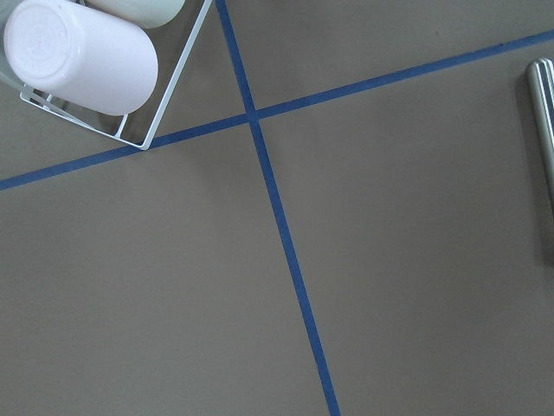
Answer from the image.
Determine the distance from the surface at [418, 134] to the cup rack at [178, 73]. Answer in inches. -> about 9.8 inches
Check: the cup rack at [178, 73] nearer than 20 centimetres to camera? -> no
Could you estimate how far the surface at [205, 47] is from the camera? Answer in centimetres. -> about 40.9 centimetres
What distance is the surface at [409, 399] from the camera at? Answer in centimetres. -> about 38.9 centimetres
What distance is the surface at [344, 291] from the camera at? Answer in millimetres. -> about 395 millimetres
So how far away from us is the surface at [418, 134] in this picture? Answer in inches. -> about 15.9 inches
